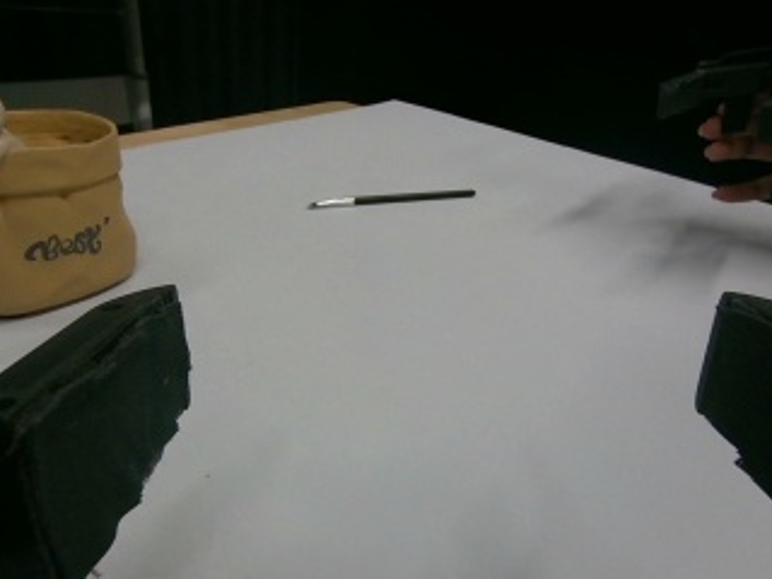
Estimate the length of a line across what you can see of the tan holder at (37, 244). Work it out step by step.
True size ≈ 10.1 cm
Edges: (10, 111), (43, 309)
Size in pixels = √((43 − 10)² + (309 − 111)²) = 201 px
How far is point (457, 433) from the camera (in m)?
0.216
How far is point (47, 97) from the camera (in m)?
1.473
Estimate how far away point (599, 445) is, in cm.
22.0
